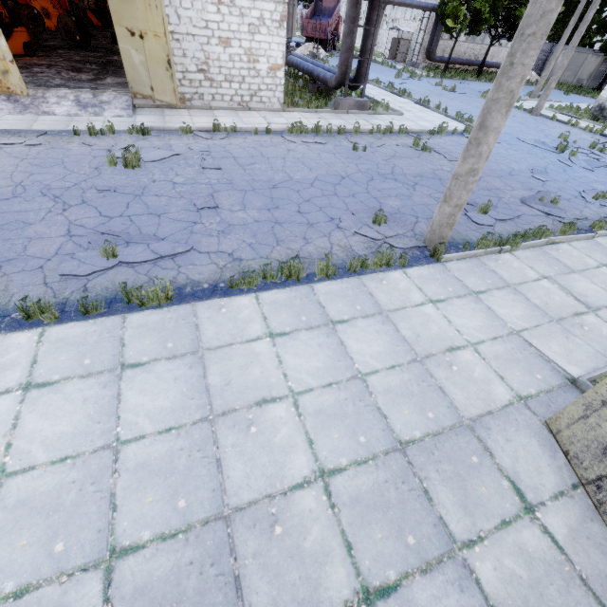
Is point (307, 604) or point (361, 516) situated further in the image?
point (361, 516)

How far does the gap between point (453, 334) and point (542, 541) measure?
2687 mm

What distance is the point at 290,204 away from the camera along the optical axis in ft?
25.1

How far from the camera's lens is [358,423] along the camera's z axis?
3.70 meters

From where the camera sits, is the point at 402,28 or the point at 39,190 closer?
the point at 39,190

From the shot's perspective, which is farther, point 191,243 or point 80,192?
point 80,192

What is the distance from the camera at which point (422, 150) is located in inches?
474

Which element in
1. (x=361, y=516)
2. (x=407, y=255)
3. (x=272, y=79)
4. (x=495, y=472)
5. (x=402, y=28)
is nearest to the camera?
(x=361, y=516)

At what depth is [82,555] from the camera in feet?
8.55

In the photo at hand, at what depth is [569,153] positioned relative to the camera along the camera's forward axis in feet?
45.0

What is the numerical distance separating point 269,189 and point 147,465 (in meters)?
6.95

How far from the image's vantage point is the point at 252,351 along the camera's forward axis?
14.1ft

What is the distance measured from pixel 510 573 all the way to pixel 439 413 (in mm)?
1544

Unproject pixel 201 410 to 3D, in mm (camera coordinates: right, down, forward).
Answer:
(-1217, 1274, 3623)

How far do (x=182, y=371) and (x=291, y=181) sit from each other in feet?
21.4

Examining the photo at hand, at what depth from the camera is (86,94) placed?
11.8 metres

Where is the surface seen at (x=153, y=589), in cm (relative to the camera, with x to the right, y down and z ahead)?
(-124, 236, 250)

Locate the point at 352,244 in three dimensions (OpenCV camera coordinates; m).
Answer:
(1.06, -1.29, 6.61)

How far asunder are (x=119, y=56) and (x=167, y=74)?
11618 millimetres

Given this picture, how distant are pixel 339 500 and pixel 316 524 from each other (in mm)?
320

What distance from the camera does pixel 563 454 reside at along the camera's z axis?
3.56m

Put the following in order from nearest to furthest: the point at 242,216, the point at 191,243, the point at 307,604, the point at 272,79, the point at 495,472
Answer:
the point at 307,604 → the point at 495,472 → the point at 191,243 → the point at 242,216 → the point at 272,79

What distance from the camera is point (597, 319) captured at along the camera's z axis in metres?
5.61
